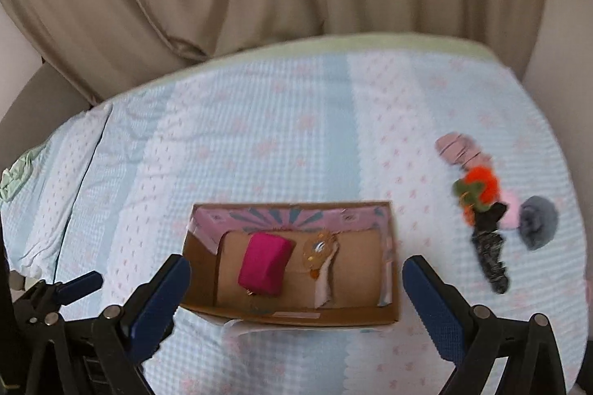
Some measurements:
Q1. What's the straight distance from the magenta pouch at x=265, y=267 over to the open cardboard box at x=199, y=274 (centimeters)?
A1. 11.9 cm

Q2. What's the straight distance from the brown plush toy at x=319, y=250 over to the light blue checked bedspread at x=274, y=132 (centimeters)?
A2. 29.4 cm

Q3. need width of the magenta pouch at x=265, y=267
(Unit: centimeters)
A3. 6.8 cm

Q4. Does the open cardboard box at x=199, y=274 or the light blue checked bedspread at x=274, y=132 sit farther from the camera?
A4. the light blue checked bedspread

